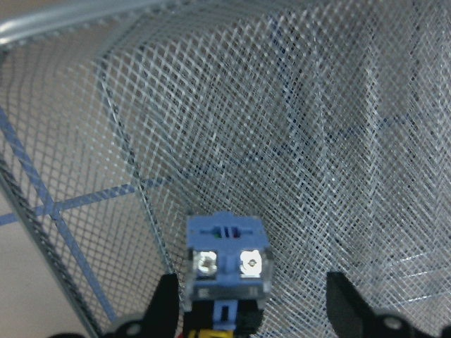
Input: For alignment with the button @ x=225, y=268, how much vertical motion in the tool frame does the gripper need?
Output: Up: 0.021 m
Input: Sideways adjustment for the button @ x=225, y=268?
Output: Left: 0.012 m
